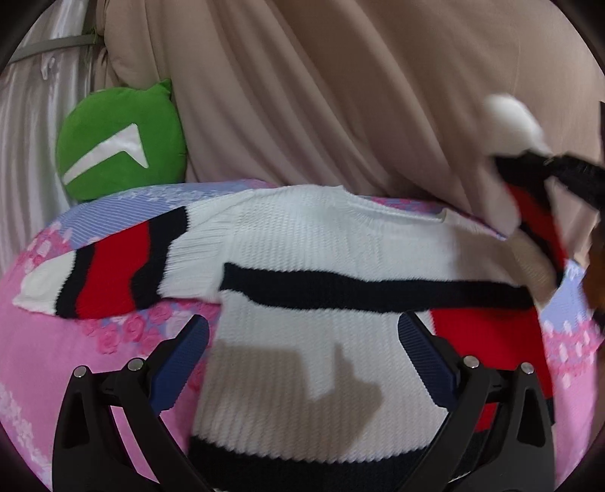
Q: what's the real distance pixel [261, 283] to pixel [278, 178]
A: 28.9 cm
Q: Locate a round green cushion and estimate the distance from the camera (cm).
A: [117, 144], 31.6 cm
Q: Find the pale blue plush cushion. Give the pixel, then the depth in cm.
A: This image doesn't seem to have a pale blue plush cushion in it.
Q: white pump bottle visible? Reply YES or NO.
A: NO
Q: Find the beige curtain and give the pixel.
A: [340, 95]
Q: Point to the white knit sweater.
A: [321, 265]
